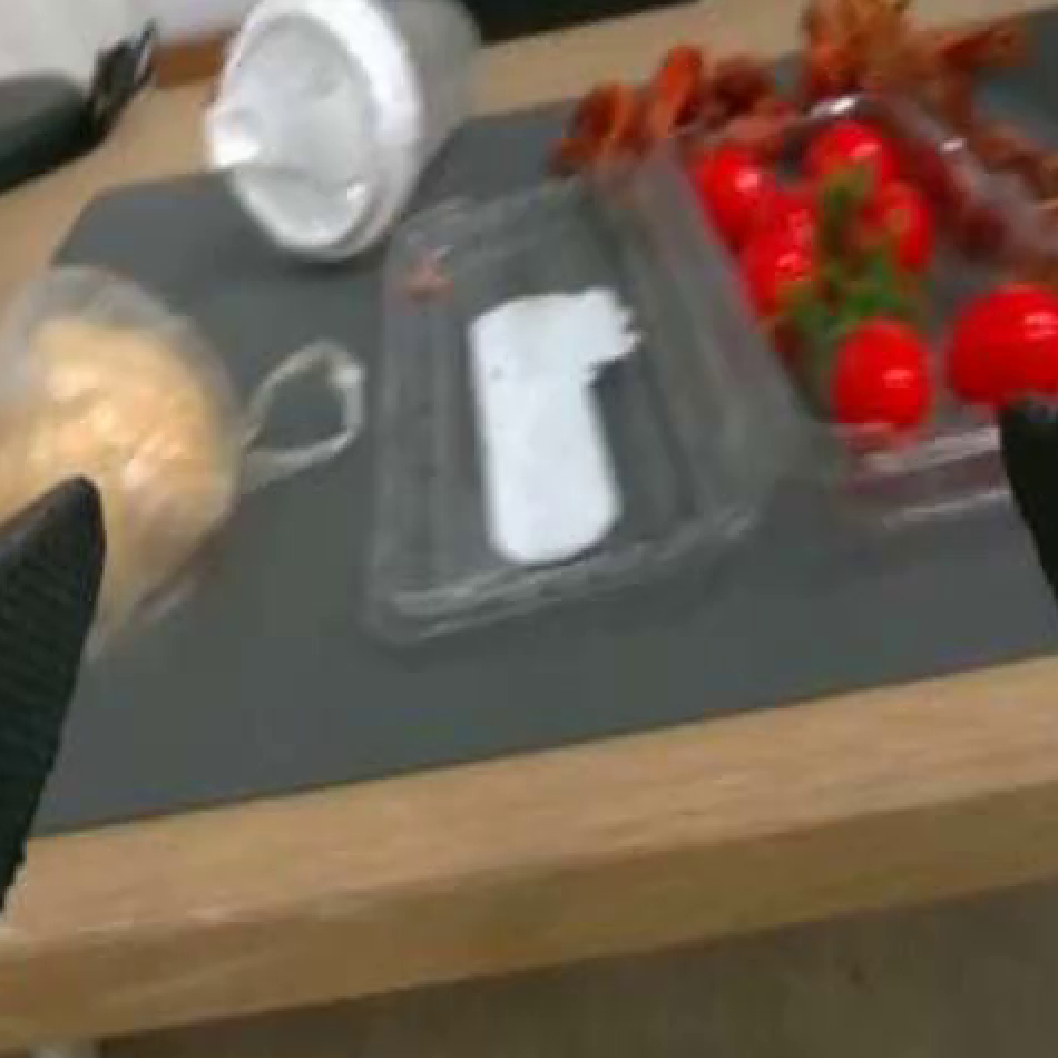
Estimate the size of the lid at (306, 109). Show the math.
Actual span ≈ 8.5 cm
Edge pixels: (225, 63), (407, 166)
Span in pixels = √((407 - 225)² + (166 - 63)²) = 209 px
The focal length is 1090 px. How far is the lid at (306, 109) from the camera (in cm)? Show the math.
Distance = focal length × actual span / span in pixels = 1090 × 8.5 / 209 = 44.3 cm
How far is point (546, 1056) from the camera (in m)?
1.09
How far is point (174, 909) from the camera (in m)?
0.23
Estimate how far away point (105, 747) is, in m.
0.27
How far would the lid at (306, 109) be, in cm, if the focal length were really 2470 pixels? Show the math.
Distance = focal length × actual span / span in pixels = 2470 × 8.5 / 209 = 100.5 cm
